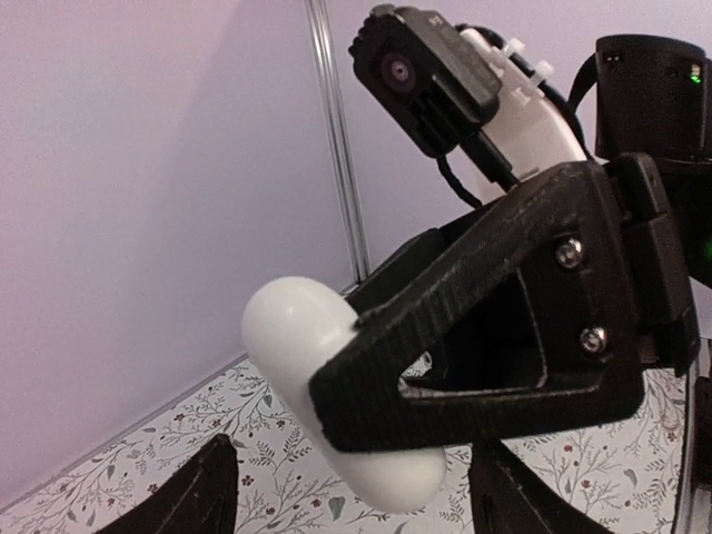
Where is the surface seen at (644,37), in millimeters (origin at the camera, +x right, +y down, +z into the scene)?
(120, -93, 105)

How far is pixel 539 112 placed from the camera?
10.9 centimetres

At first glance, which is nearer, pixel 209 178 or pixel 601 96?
pixel 601 96

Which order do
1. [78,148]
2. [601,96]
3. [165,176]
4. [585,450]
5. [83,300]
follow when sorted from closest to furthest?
[601,96] → [585,450] → [78,148] → [83,300] → [165,176]

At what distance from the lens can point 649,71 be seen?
109 mm

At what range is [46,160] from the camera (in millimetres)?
399

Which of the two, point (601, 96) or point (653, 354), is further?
point (601, 96)

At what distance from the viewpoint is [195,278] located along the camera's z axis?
61.3 cm

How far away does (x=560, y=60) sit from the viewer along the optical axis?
1.535 ft

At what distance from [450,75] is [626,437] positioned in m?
0.49

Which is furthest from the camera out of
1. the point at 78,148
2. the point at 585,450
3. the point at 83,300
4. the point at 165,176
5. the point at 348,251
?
the point at 348,251

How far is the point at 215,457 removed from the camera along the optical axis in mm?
78

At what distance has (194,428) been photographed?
0.52 meters

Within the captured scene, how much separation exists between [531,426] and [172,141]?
0.62 meters

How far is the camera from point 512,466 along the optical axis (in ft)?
0.24

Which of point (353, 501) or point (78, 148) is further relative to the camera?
point (78, 148)

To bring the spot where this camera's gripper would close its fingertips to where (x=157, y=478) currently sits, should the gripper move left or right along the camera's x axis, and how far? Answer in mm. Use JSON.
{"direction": "left", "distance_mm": 273}

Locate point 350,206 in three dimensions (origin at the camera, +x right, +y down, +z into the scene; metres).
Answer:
(-0.004, -0.127, 0.864)

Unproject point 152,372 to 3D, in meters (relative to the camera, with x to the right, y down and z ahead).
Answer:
(-0.339, 0.187, 0.566)

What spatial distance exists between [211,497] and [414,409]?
5.4 centimetres

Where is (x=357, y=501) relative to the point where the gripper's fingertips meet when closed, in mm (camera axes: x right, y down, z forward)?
(5, 222, 283)

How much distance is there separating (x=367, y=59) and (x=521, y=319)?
10.4cm

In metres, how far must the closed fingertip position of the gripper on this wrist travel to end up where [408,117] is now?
0.11

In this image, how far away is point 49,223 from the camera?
0.42 metres

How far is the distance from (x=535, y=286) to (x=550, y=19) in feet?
1.92

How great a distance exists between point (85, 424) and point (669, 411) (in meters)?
0.88

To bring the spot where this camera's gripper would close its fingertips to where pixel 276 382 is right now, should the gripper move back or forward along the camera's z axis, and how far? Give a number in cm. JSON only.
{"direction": "back", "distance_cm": 1.9}
